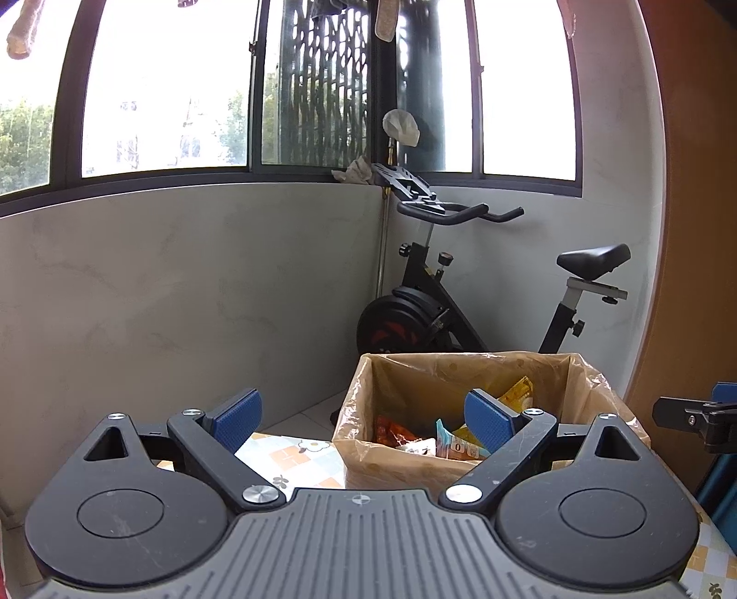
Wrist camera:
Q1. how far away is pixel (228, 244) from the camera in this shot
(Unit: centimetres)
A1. around 106.5 cm

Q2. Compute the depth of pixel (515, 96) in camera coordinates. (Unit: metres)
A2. around 1.218 m

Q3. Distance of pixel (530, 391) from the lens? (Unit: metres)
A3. around 0.359 m

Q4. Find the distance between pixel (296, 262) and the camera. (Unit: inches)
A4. around 50.8 in

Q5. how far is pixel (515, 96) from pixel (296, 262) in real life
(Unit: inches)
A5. around 47.2 in

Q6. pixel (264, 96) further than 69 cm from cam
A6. yes

